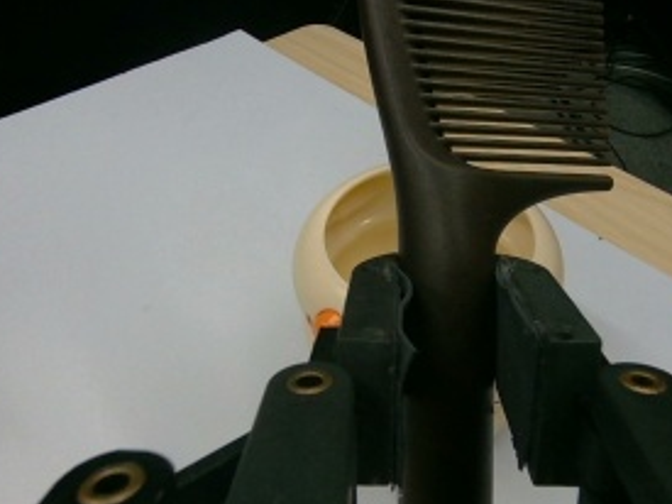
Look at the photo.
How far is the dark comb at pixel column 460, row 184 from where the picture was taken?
8.8 cm
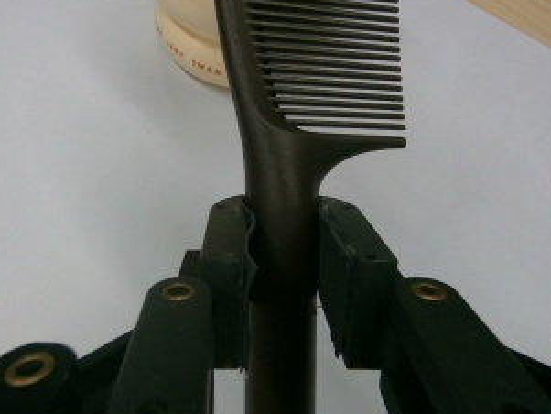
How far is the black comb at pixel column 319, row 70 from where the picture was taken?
9.1 cm
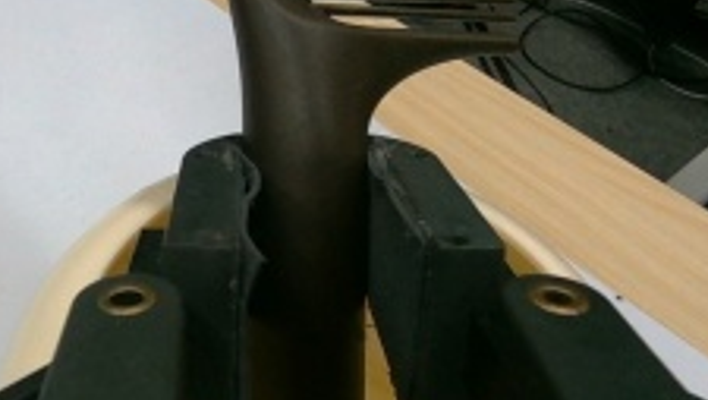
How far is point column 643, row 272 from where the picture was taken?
28.8 cm
